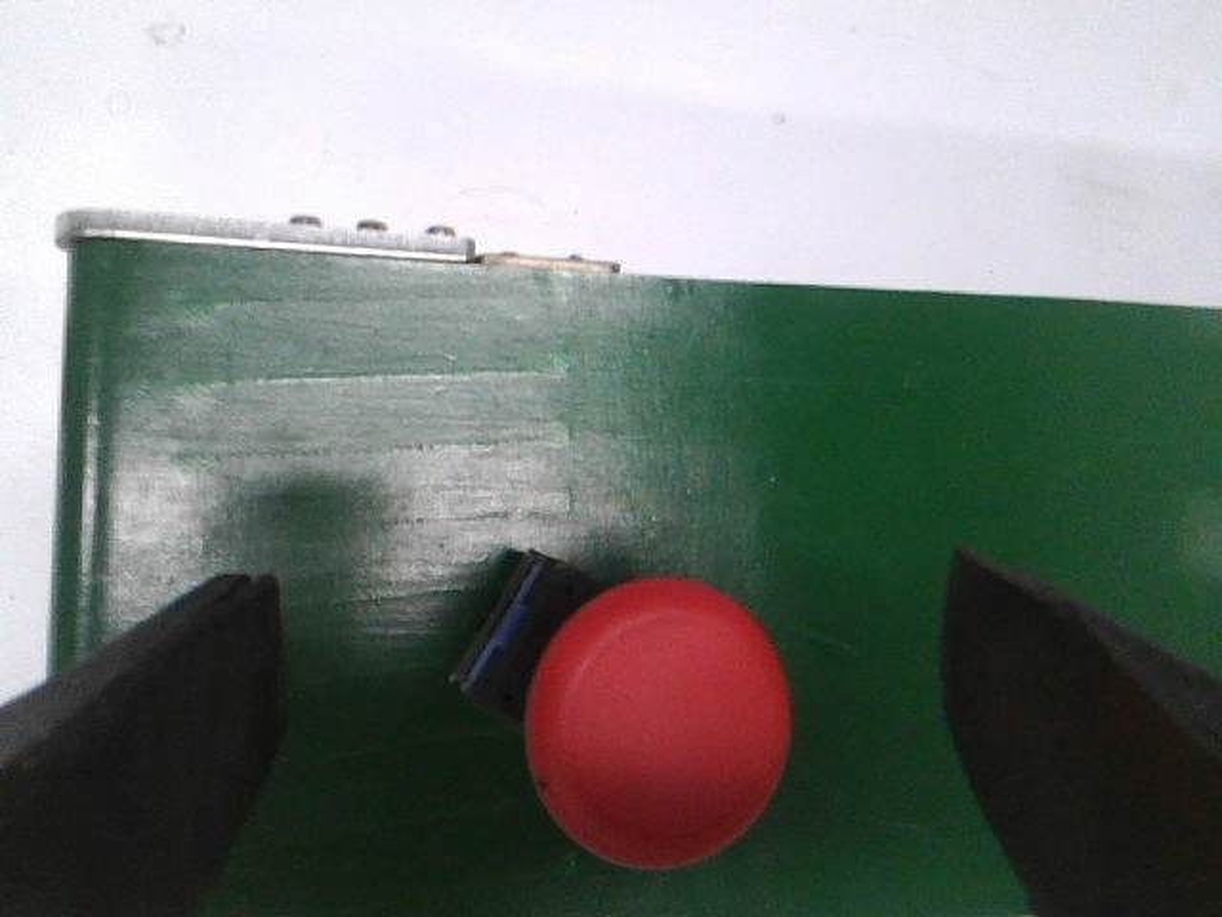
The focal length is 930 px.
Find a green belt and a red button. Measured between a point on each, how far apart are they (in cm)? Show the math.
Green belt: pixel (802, 423), depth ≈ 21.9 cm
Red button: pixel (659, 721), depth ≈ 13.9 cm
Difference in the image plane ≈ 5.7 cm
Depth difference = 21.9 - 13.9 = 8.0 cm
Total distance = √(difference in the image plane² + depth difference²) = √(5.7² + 8.0²) = 9.8 cm
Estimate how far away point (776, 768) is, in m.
0.144
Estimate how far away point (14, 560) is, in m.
0.236
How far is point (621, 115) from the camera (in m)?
0.292
